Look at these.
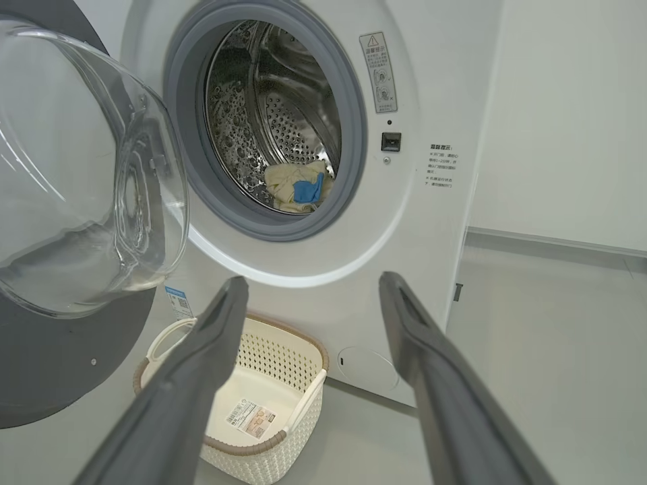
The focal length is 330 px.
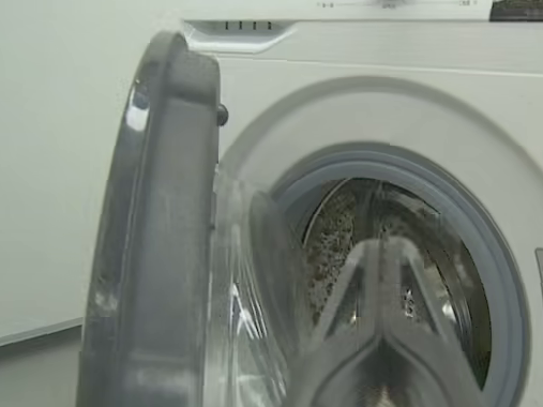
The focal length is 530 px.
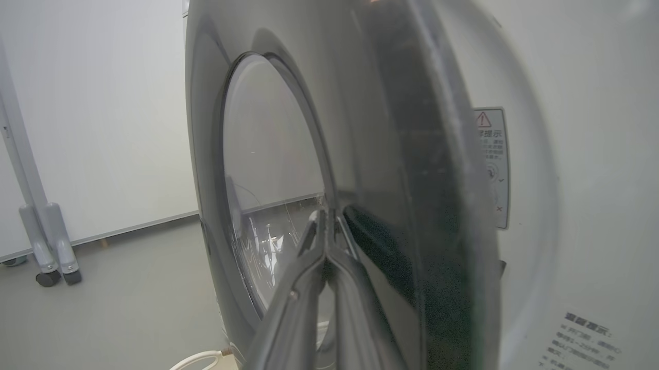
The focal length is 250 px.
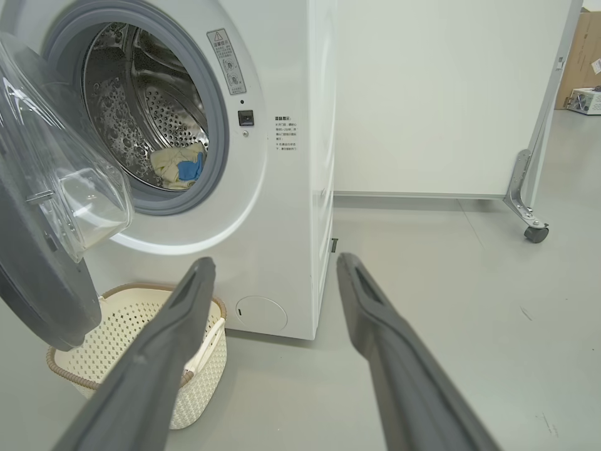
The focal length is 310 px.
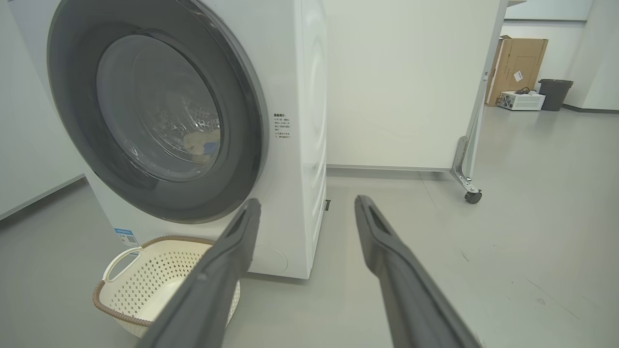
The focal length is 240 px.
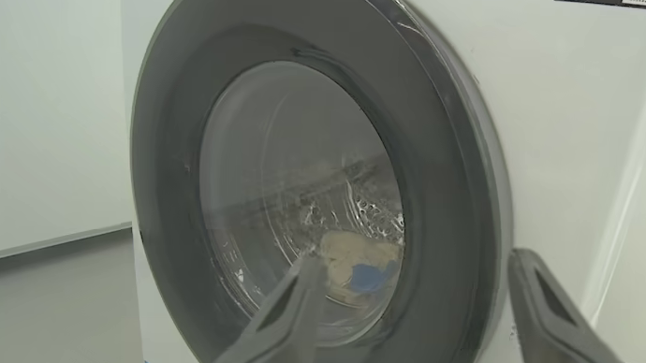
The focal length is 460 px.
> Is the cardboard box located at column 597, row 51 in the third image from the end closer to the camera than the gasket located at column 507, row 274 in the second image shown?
no
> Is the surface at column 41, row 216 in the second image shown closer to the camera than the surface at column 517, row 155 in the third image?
no
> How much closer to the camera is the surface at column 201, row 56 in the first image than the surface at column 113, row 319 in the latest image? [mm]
646 millimeters
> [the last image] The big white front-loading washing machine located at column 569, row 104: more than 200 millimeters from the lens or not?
yes
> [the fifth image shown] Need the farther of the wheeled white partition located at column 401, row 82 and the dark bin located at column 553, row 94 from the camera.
the dark bin
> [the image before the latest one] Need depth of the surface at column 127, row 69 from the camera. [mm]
around 496 millimeters
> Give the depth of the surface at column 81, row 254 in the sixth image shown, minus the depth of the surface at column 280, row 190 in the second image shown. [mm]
877 millimeters
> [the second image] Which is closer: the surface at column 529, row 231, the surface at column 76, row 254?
the surface at column 529, row 231
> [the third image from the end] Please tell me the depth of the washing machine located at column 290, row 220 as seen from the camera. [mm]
around 485 millimeters
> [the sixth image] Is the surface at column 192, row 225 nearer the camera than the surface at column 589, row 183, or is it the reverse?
the surface at column 589, row 183
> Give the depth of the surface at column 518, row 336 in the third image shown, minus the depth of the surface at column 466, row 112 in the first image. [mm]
-174 millimeters
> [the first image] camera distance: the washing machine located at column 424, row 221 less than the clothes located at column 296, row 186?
yes
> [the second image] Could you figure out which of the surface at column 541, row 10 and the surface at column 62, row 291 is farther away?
the surface at column 62, row 291
